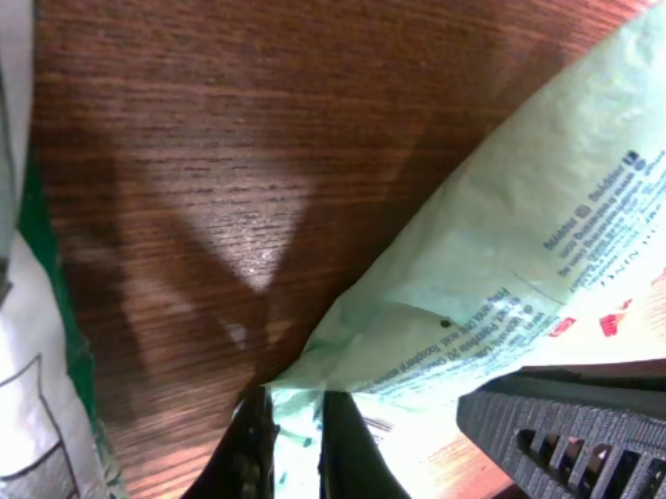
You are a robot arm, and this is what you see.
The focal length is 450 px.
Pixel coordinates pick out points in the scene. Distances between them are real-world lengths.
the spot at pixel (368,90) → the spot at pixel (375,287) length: 0.038m.
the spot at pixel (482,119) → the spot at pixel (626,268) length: 0.038m.
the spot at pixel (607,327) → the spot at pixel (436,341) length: 0.190m.
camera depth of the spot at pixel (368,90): 0.073m.
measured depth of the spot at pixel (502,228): 0.079m.
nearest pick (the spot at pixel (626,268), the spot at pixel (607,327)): The spot at pixel (626,268).
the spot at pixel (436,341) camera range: 0.086m.
